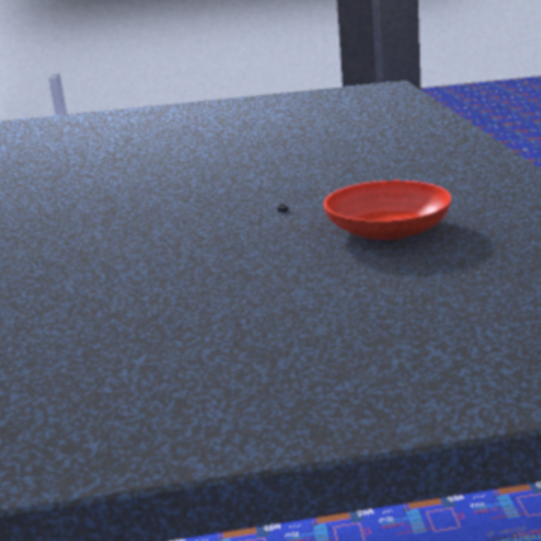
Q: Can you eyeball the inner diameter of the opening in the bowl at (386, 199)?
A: 93 mm
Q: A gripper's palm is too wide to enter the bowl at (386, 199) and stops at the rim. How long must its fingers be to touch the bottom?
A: 20 mm
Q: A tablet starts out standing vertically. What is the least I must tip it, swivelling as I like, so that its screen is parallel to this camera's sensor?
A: 23°
